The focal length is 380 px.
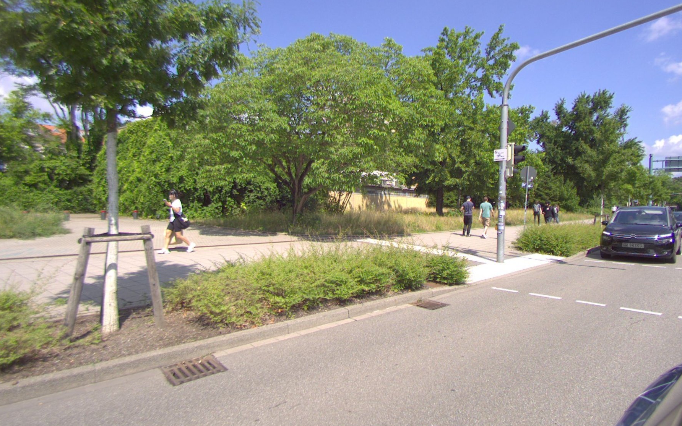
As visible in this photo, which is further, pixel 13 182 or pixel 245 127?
pixel 13 182

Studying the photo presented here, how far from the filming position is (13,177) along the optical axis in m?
28.6

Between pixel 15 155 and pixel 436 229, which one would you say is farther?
pixel 15 155

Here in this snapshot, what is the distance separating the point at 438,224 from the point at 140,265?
14361mm

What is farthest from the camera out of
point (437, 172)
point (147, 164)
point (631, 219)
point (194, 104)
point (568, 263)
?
point (437, 172)

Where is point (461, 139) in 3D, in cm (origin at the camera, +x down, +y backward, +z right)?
(-486, -2592, 832)

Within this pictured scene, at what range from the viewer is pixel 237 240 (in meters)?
12.7

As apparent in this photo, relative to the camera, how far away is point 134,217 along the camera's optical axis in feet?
69.6

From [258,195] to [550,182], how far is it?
43516 mm

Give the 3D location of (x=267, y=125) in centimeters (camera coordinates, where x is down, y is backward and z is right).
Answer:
(-271, -1217, -237)

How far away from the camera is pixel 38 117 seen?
34667 mm

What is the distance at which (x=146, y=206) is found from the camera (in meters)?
22.0

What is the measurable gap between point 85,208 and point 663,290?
3527 centimetres

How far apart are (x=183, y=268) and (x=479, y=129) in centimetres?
2410

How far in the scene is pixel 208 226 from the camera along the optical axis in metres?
17.3

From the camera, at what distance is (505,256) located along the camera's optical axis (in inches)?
405

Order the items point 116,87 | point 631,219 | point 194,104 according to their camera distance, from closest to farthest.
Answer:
point 116,87
point 194,104
point 631,219

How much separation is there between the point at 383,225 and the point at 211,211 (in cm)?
1040

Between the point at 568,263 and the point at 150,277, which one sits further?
the point at 568,263

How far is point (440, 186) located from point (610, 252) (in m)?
19.7

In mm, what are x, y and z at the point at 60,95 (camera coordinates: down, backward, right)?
(-1197, -4049, -2978)

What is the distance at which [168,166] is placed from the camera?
66.8 ft

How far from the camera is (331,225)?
16715 millimetres
